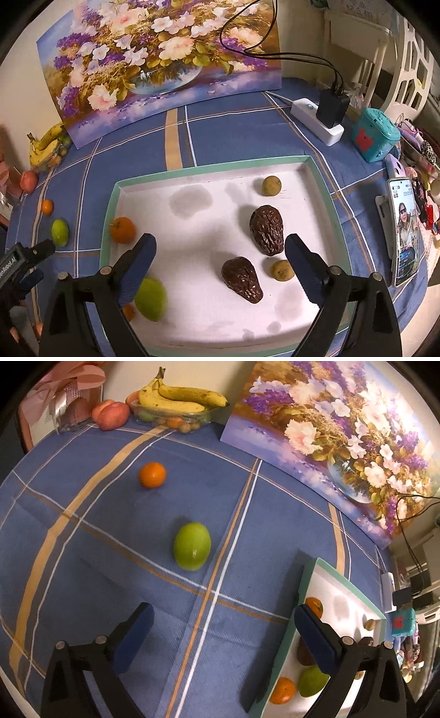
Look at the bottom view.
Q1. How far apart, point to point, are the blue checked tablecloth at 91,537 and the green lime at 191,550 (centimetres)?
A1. 13.1 cm

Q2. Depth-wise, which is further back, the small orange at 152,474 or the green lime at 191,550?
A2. The small orange

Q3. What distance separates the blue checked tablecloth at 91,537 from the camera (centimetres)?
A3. 15.9 cm

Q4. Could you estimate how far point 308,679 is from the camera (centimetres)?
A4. 14.7 cm

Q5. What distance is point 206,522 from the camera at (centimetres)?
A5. 21.3 cm

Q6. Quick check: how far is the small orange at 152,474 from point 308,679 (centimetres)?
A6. 32.9 cm

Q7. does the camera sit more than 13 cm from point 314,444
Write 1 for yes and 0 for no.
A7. 1

